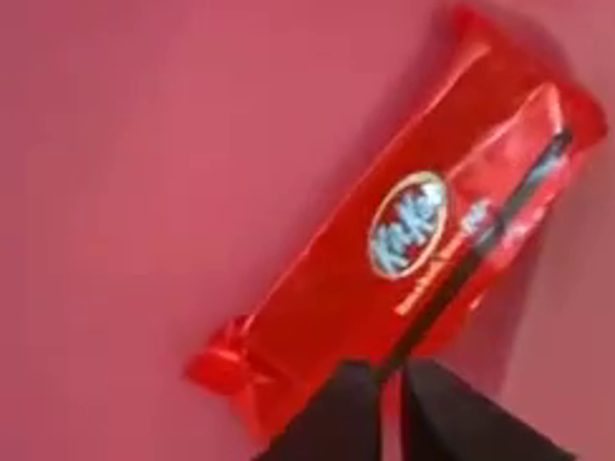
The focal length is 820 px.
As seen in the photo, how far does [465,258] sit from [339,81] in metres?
0.040

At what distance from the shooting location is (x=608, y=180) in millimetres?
169

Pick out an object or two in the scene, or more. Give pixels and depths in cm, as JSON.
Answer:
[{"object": "KitKat bar", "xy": [402, 233], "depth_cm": 14.5}]

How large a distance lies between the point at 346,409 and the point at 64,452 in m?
0.080

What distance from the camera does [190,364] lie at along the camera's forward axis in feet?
0.492

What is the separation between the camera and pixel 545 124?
0.486ft

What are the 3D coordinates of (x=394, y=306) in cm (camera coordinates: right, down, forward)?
(1.6, 1.4, 14.7)

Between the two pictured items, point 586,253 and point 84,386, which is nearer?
point 84,386

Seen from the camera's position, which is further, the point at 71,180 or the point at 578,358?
the point at 578,358

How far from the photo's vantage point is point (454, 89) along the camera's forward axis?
0.147 m

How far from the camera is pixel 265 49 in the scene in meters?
0.148

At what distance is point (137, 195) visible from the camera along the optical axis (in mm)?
146

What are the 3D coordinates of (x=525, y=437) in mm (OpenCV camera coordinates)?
(22, 20, 80)

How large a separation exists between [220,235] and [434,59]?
2.06 inches

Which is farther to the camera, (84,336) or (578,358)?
(578,358)

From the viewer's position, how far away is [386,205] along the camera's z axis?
0.145m

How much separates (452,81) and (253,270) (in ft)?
0.164

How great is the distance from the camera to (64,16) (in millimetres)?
140
